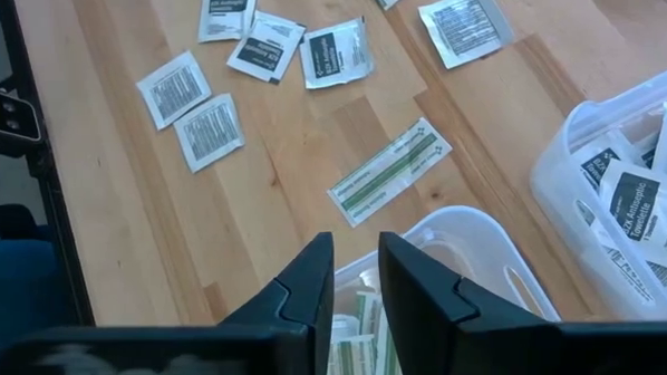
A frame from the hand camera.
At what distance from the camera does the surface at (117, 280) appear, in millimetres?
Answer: 290 mm or so.
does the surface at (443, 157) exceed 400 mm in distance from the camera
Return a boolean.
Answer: False
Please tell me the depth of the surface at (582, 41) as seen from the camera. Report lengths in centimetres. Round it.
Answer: That's 26 cm.
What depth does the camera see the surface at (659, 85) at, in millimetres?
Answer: Roughly 221 mm.
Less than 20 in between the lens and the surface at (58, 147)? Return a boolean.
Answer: True
